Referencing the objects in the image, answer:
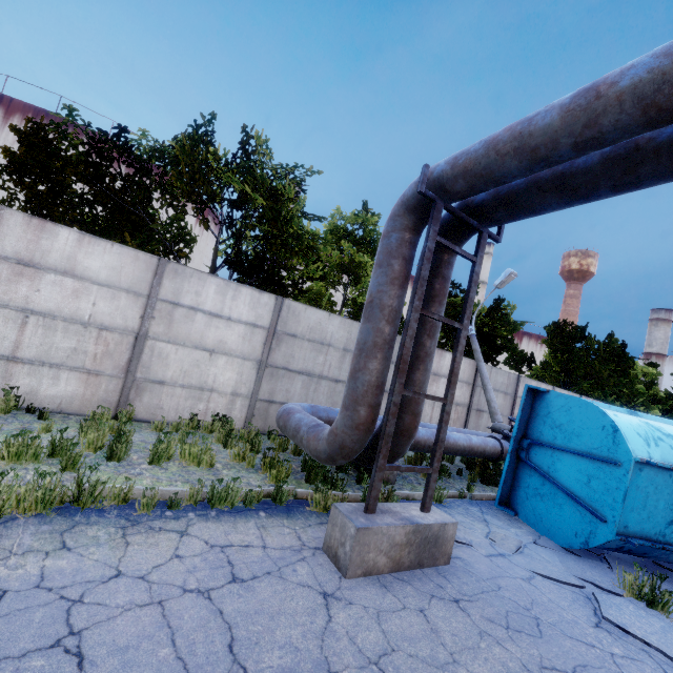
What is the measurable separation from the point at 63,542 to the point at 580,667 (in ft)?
17.2

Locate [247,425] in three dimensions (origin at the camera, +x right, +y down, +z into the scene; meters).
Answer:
(-2.34, 2.34, 8.86)

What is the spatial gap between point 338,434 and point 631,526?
5226 millimetres

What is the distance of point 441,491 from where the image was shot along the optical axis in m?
7.42

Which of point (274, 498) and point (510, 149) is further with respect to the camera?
point (274, 498)

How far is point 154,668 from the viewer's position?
2324mm

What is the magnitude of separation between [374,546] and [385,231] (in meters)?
4.20

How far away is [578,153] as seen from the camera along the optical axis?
3.20 m

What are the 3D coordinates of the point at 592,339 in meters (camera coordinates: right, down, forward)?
(18.02, 0.19, 23.69)

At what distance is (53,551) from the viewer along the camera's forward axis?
10.4 ft

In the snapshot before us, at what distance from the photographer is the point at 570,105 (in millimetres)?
3029

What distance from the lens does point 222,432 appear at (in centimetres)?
757

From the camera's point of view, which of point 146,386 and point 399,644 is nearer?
point 399,644

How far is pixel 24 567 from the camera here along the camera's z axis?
9.53ft

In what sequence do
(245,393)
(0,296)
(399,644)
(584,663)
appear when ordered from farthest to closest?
(245,393) > (0,296) > (584,663) > (399,644)

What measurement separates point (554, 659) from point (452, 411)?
9831mm

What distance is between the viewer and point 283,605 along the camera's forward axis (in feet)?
10.5

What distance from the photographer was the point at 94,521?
3756mm

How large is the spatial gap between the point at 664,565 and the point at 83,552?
31.1ft

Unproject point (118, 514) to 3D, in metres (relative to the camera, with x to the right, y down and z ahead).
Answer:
(-2.58, 2.11, 3.98)

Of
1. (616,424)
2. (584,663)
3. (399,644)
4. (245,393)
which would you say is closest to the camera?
(399,644)

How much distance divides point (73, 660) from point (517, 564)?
18.3 feet

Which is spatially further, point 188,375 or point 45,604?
point 188,375
